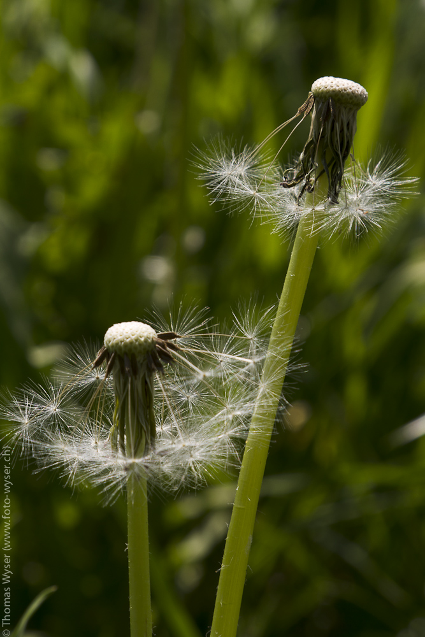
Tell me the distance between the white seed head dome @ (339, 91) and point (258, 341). 62 mm.
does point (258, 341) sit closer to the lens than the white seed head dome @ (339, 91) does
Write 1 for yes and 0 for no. 0
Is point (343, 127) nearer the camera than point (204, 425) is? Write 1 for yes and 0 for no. 1
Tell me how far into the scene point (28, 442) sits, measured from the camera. 212 mm.
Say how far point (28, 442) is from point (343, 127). 99 mm.
